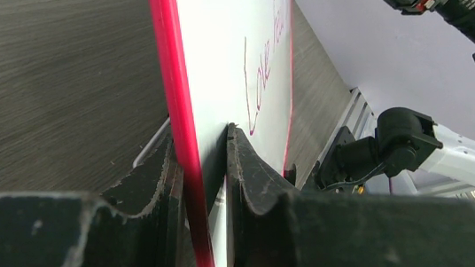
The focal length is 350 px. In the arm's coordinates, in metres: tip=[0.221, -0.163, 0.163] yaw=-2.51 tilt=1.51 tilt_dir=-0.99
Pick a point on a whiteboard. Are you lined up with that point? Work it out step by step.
Whiteboard: pixel (224, 27)
Spot straight below the gripper: (203, 134)
Error right in the image: about -0.014 m (measured parallel to the ground, though from here the point appears right of the landing spot)
Error up in the image: about 0.031 m
Image right, in the arm's axes = (cos(yaw), sin(yaw)) = (cos(-2.51), sin(-2.51)) = (-0.807, -0.590)
Image up, in the arm's axes = (-sin(yaw), cos(yaw)) = (0.590, -0.807)
Move = error right * image right + error up * image up = -0.014 * (-0.807, -0.590) + 0.031 * (0.590, -0.807) = (0.030, -0.017) m
Goal = tip + move = (0.221, -0.163) + (0.030, -0.017) = (0.251, -0.180) m
Distance to move = sqrt(0.030^2 + (-0.017)^2) = 0.034 m
Lined up (within 0.02 m)? 0.034 >= 0.02, so no
